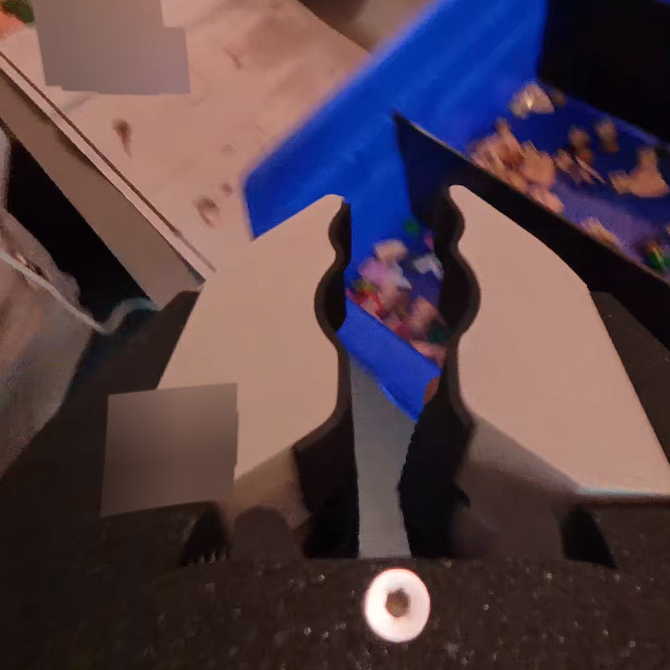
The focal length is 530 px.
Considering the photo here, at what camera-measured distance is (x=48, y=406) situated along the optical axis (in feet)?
1.225

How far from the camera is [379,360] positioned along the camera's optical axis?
19.9cm

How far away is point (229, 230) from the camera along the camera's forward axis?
0.296 metres

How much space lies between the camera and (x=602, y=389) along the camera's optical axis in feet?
0.241

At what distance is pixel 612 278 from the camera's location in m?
0.178

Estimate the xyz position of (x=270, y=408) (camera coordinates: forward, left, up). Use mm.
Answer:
(77, 8, -8)

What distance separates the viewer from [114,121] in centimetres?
34.1

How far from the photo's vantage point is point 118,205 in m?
0.317

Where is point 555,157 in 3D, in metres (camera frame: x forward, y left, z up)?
(0.262, -0.122, 0.101)

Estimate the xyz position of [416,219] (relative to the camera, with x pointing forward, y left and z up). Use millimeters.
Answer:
(264, -44, 64)

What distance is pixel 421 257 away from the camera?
258 millimetres

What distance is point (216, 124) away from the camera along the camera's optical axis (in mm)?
325
